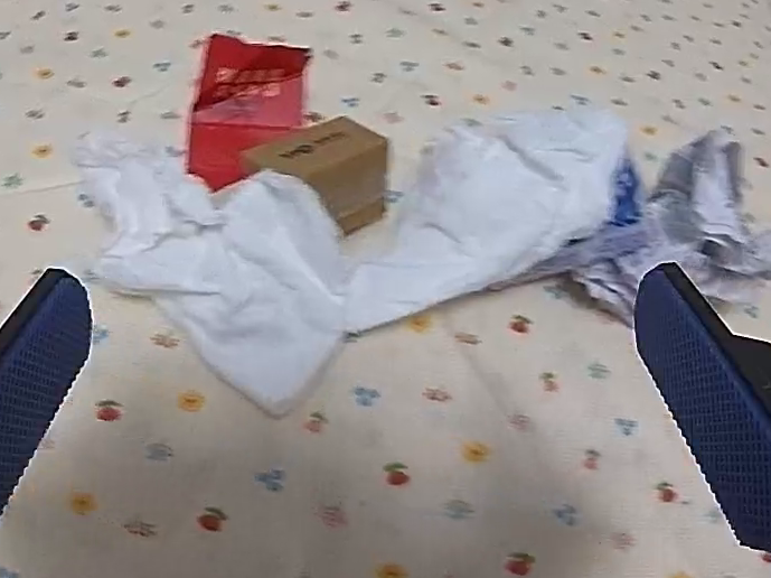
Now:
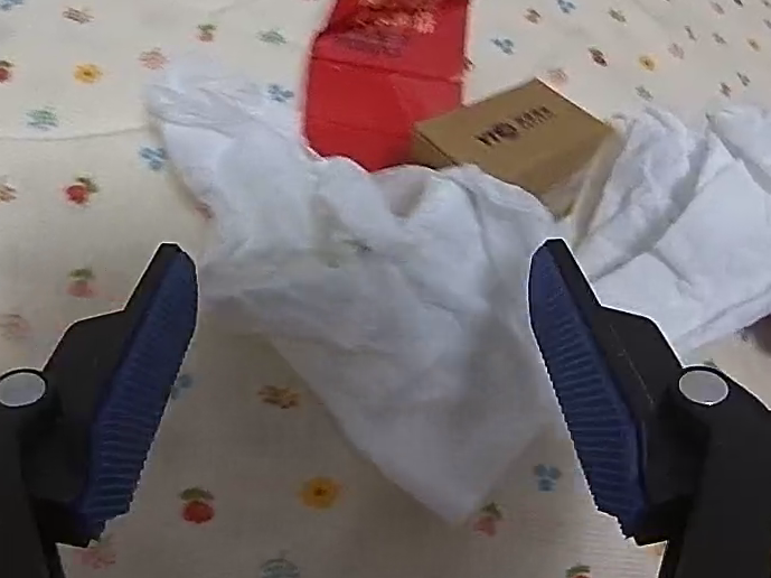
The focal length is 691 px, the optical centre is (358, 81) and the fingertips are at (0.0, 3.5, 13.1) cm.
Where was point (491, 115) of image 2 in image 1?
[297, 141]
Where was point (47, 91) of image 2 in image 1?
[15, 163]
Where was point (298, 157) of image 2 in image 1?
[159, 177]
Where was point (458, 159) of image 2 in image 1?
[262, 168]
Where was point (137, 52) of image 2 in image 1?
[76, 134]
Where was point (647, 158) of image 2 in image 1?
[439, 161]
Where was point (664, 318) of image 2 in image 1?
[442, 271]
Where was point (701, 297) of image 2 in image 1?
[470, 252]
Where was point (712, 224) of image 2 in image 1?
[473, 196]
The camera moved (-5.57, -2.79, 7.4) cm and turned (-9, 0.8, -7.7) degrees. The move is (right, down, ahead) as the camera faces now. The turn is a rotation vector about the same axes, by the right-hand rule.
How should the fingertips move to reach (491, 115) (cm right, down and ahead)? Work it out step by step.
Match in image 1: (297, 141)
Lens distortion: small
Without the rotation = (297, 141) rotated by (9, -0.8, 7.7) degrees = (287, 23)
Disparity in x = 287 − 491 = -204 px
Pixels from centre = 287 − 358 = -71 px
Depth = (focal length × move right − pixels from centre × move ahead) / disparity = (691 × (-5.57) − (-71) × 7.4) / (-204) = (-3848.87 − (-525.4)) / (-204) = -3323.47 / (-204) = 16.3 cm
Right of the camera = (x − centre x) × depth / focal length = (491 − 358) × 16.3 / 691 = 3.1 cm
Down from the camera = (y − centre y) × depth / focal length = (115 − 81) × 16.3 / 691 = 0.8 cm
From the fingertips = (right, down, depth) − fingertips = (3.1, 0.8, 16.3) − (0.0, 3.5, 13.1) = (3.1, -2.7, 3.2) cm
Between the fingers? no
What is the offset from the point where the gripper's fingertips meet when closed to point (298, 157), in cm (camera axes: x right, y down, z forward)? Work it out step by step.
Match in image 1: (159, 177)
Lens distortion: small
Without the rotation = (159, 177) rotated by (9, -0.8, 7.7) degrees = (146, 40)
Disparity in x = 146 − 298 = -152 px
Pixels from centre = 146 − 358 = -212 px
Depth = (focal length × move right − pixels from centre × move ahead) / disparity = (691 × (-5.57) − (-212) × 7.4) / (-152) = (-3848.87 − (-1568.8)) / (-152) = -2280.07 / (-152) = 15.0 cm
Right of the camera = (x − centre x) × depth / focal length = (298 − 358) × 15.0 / 691 = -1.3 cm
Down from the camera = (y − centre y) × depth / focal length = (157 − 81) × 15.0 / 691 = 1.6 cm
From the fingertips = (right, down, depth) − fingertips = (-1.3, 1.6, 15.0) − (0.0, 3.5, 13.1) = (-1.3, -1.9, 1.9) cm
Between the fingers? no
